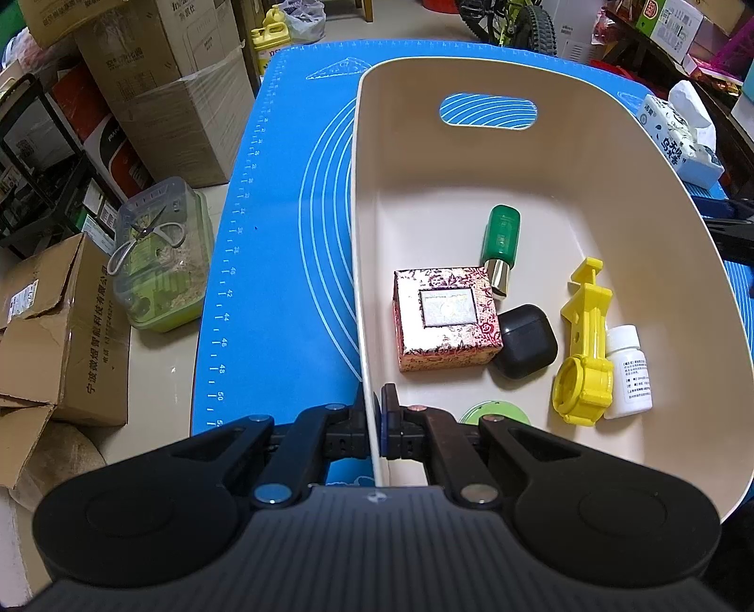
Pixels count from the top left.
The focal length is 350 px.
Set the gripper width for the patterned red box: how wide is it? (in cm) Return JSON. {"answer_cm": 6.0}
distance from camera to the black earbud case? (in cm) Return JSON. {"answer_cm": 20.7}
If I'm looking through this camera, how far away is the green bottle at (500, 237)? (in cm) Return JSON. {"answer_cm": 24.3}
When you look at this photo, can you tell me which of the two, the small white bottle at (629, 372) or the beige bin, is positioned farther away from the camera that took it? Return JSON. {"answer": "beige bin"}
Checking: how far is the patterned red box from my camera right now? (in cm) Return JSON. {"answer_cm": 20.0}
